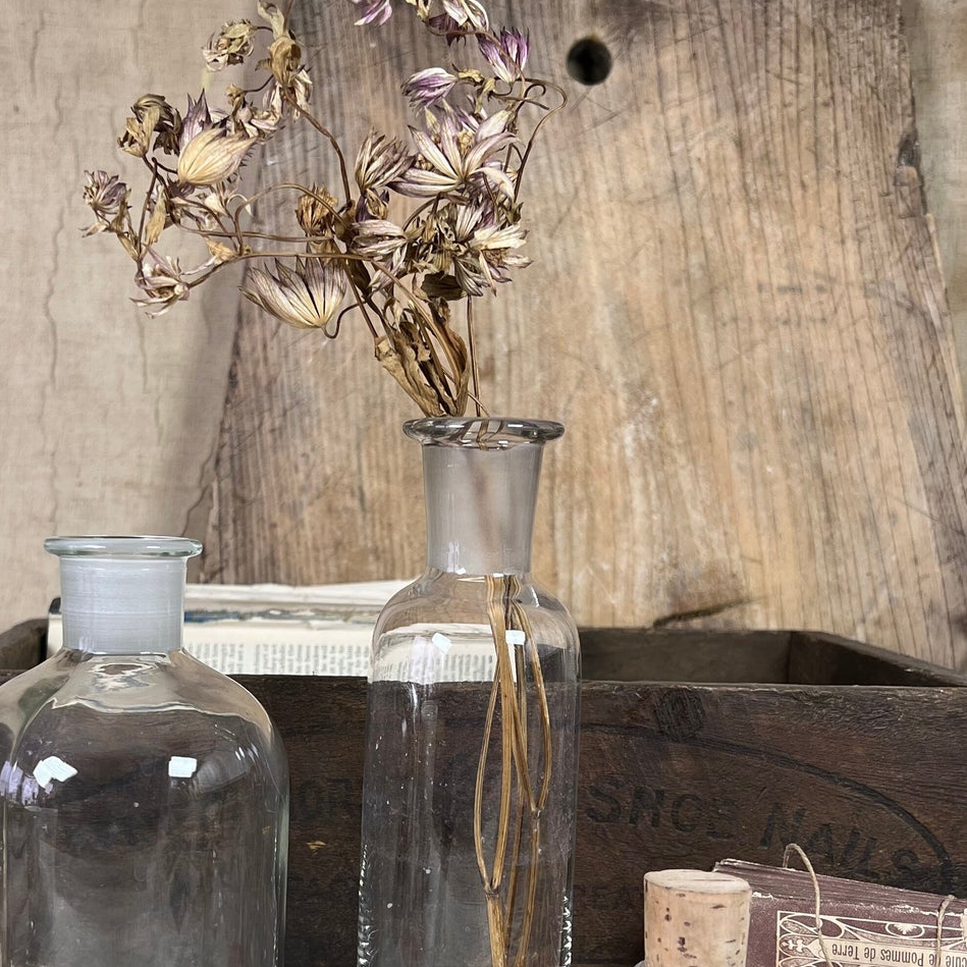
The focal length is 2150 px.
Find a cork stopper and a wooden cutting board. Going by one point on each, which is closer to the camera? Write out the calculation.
Cork stopper: pixel (694, 952), depth ≈ 41.4 cm
Wooden cutting board: pixel (664, 316), depth ≈ 68.3 cm
Comparison: 41.4 < 68.3
Closer: cork stopper
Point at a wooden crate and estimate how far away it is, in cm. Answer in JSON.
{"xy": [642, 797], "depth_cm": 50.0}
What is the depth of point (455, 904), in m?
0.460
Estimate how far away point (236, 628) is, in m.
0.578
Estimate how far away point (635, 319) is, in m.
0.682
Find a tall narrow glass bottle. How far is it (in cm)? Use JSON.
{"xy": [469, 848], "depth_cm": 45.8}
